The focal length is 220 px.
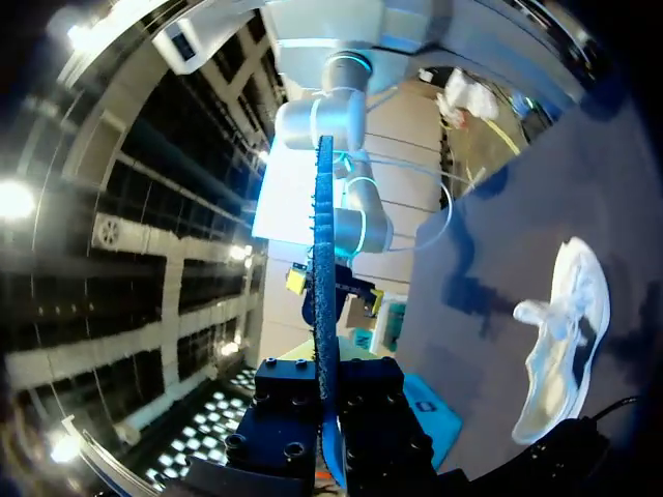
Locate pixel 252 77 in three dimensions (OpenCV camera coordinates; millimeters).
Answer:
(-2218, -5071, 4476)

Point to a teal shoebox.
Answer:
(425, 404)

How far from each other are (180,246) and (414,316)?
4.993 metres

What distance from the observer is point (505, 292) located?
36.6 cm

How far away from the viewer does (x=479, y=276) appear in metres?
0.485

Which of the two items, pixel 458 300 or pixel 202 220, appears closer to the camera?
pixel 458 300

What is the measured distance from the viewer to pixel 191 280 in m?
4.611

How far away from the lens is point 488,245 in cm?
46.1

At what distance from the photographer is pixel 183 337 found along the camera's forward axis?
14.393ft

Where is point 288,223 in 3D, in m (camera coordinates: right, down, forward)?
(-0.315, -0.235, 1.658)

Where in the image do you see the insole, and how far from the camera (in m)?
(322, 279), 0.076 m

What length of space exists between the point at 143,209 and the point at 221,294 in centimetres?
356.9

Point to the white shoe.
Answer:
[566,342]

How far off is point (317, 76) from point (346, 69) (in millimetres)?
146

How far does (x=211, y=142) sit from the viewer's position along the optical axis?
167.91 inches

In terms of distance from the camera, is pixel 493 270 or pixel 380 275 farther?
pixel 380 275

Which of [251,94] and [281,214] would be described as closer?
[281,214]

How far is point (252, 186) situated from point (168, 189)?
305.0cm

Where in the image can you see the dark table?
[539, 206]

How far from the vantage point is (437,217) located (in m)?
0.835

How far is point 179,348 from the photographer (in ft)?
13.820
